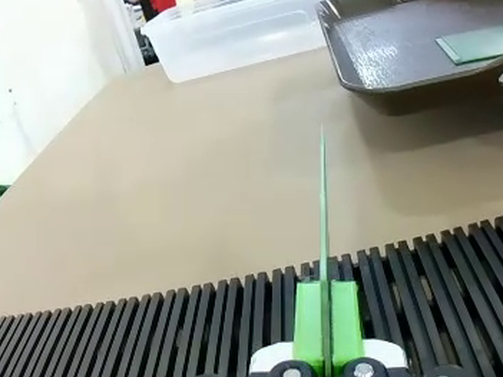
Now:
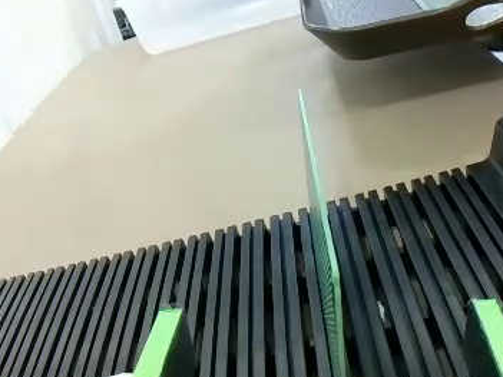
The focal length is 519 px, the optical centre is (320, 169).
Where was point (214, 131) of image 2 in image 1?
[240, 168]
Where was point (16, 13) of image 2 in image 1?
[37, 31]
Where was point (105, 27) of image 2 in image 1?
[126, 49]
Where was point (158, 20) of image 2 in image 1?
[181, 49]
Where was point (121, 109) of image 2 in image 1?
[145, 139]
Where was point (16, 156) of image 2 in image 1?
[38, 182]
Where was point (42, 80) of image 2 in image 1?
[61, 99]
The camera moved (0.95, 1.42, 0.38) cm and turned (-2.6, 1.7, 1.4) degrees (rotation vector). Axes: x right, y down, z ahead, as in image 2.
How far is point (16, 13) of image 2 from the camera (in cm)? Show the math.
Match in image 1: (37, 31)
Lens distortion: too large to triangulate
Estimated depth: about 172.3 cm
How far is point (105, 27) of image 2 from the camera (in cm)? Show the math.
Match in image 1: (126, 49)
Lens distortion: too large to triangulate
Estimated depth: about 204.6 cm
